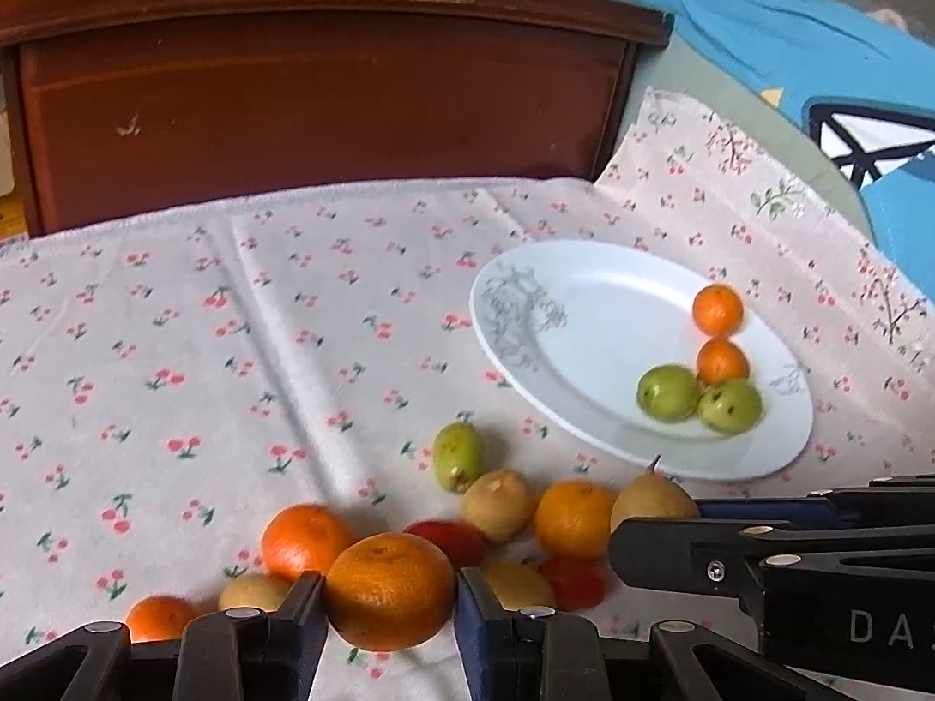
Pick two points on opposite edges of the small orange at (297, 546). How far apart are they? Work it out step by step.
Physical span ≈ 2.9 cm
Edges: (271, 573), (332, 511)
Span in pixels = √((332 - 271)² + (573 - 511)²) = 87 px
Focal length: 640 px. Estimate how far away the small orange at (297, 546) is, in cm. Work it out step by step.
Depth = focal length · physical span / span in pixels = 640 · 2.9 / 87 = 21.3 cm
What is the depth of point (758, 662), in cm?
8.1
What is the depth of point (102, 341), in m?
0.296
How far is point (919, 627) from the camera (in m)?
0.073
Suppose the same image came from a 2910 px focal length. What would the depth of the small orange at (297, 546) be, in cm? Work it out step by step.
Depth = focal length · physical span / span in pixels = 2910 · 2.9 / 87 = 97.0 cm
